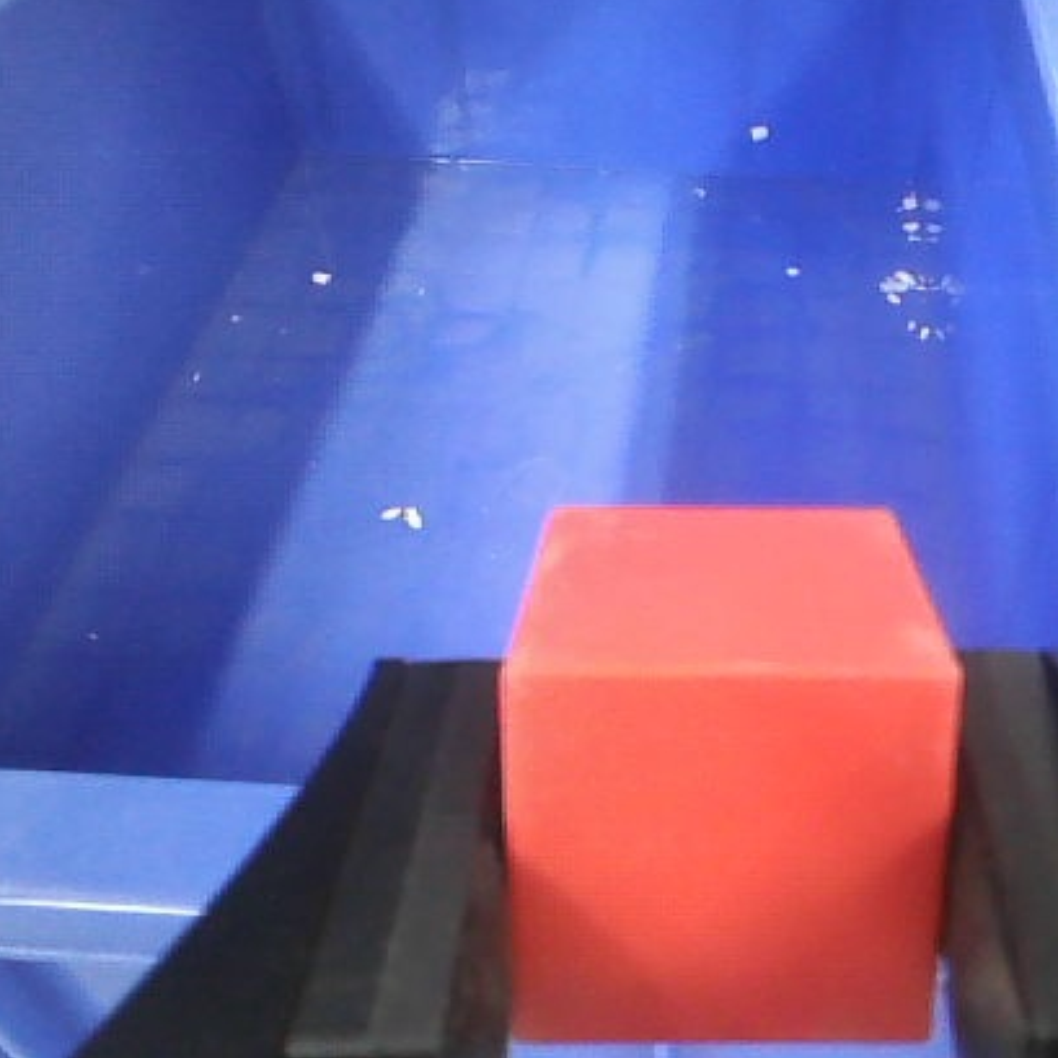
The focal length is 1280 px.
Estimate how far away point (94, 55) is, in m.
0.45
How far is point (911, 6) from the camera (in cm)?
56.2
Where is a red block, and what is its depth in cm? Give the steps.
Position in the image: (725, 764)
Edge pixels: (500, 776), (955, 776)
Span in pixels = 955 - 500 = 455 px
Physical span ≈ 3.4 cm
Distance = focal length * physical span / span in pixels = 1280 * 3.4 / 455 = 9.6 cm
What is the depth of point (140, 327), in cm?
48.1
